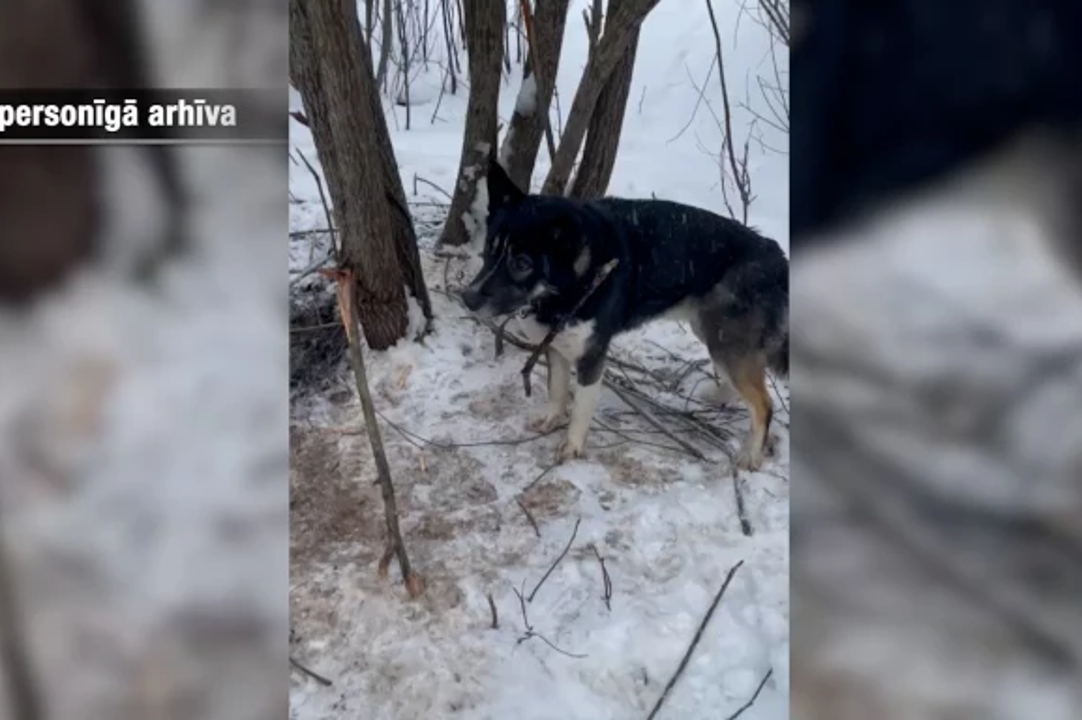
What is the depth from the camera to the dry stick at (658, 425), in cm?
343.0
